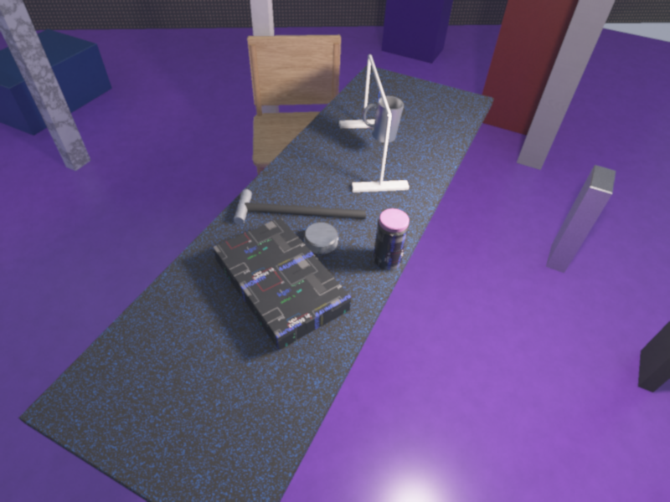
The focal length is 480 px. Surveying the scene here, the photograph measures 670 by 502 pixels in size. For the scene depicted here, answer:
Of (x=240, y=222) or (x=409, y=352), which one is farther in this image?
(x=409, y=352)

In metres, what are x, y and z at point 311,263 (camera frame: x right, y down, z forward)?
(-0.055, 0.030, 1.097)

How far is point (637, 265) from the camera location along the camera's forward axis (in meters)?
2.420

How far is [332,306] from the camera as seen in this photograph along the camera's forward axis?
1.018m

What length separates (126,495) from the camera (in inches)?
64.26

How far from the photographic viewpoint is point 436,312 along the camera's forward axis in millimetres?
2187

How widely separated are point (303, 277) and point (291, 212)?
10.14 inches

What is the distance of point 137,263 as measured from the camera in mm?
2328

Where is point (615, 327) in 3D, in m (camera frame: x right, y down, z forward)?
(1.275, 0.348, 2.161)

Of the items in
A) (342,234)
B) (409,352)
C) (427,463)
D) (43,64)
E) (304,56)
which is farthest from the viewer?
(43,64)

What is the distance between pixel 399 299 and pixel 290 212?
110.2cm

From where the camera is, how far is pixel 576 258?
244.3 centimetres

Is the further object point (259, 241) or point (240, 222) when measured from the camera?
point (240, 222)

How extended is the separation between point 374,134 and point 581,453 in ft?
4.643

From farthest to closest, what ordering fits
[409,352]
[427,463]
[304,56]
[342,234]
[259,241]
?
[304,56]
[409,352]
[427,463]
[342,234]
[259,241]

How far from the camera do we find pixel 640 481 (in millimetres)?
1715

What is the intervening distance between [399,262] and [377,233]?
10.3 centimetres

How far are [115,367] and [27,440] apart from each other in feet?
3.727

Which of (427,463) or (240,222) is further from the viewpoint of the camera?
(427,463)

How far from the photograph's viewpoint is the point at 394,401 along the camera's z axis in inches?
74.48

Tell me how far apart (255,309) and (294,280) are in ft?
0.352

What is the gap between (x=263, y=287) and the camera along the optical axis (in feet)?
3.436

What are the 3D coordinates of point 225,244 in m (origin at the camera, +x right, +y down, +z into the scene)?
(-0.259, -0.015, 1.130)
